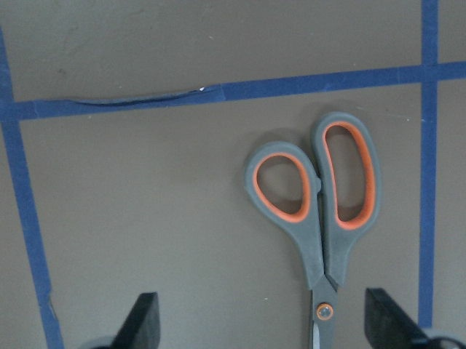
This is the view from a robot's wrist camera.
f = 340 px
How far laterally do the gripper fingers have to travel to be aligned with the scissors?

4.1 centimetres to the right

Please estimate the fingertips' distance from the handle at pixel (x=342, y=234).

6.8 centimetres

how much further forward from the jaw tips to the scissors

4.3 centimetres

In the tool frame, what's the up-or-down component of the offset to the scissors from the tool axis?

1.4 centimetres up

